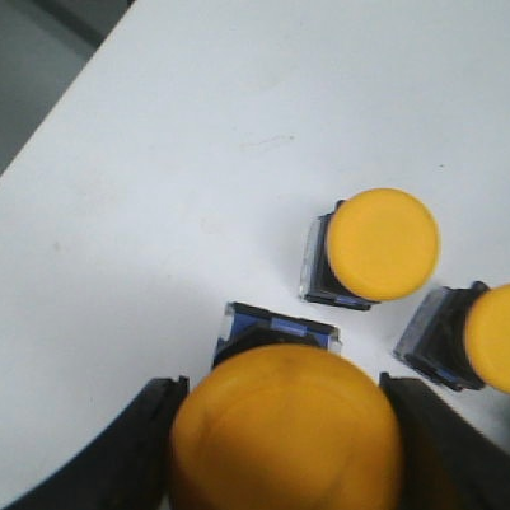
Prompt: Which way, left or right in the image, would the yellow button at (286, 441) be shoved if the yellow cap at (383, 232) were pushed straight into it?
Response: Left

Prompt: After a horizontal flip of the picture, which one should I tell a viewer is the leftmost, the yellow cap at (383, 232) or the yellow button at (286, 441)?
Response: The yellow cap

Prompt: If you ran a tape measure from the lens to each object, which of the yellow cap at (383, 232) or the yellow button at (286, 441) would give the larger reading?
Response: The yellow cap

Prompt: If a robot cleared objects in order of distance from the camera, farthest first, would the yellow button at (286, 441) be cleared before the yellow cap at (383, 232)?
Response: No

